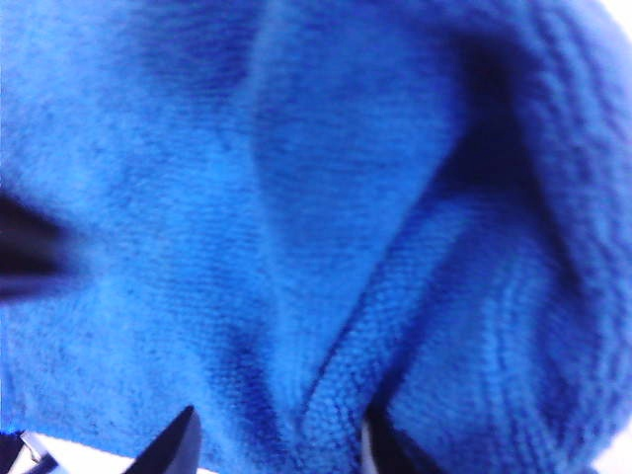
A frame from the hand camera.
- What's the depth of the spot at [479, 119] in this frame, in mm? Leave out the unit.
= 74
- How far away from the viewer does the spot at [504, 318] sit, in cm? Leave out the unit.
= 7.9
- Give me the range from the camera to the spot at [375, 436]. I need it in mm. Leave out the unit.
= 85
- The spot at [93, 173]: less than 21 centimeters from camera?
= yep
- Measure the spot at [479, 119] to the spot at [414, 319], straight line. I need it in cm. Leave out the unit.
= 4.0
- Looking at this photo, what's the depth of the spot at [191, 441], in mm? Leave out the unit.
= 88
